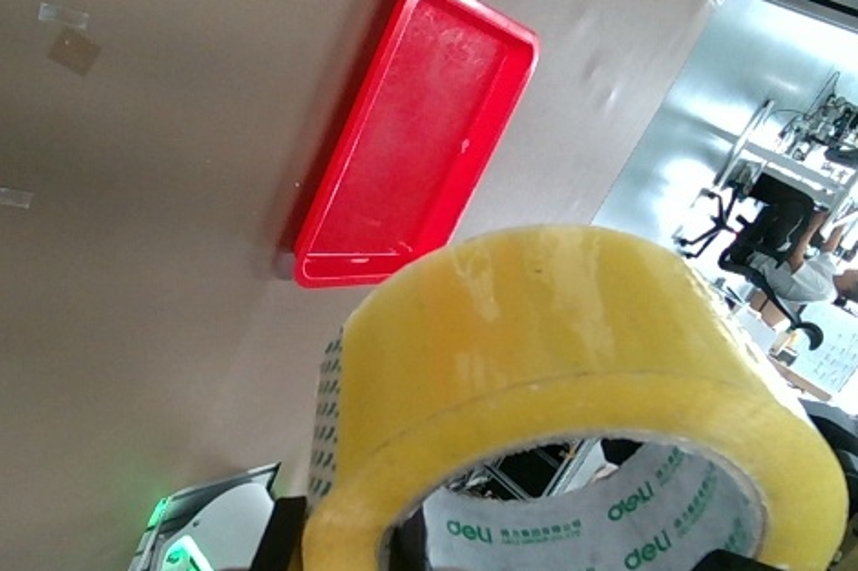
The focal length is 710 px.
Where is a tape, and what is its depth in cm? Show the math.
Location: (517, 340)
Edge pixels: (316, 451), (824, 442)
Size in the image = sqrt((824 - 316)**2 + (451 - 442)**2) = 508 px
Actual size ~ 9.6 cm
Distance from the camera = focal length * actual size / size in the image = 710 * 9.6 / 508 = 13.4 cm
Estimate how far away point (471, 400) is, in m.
0.123
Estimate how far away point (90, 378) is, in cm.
65.2
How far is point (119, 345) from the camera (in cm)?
65.6
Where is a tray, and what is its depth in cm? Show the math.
Location: (451, 66)
Edge pixels: (340, 286), (481, 3)
Size in the image = sqrt((481 - 340)**2 + (286 - 3)**2) = 316 px
Actual size ~ 34.6 cm
Distance from the camera = focal length * actual size / size in the image = 710 * 34.6 / 316 = 77.7 cm
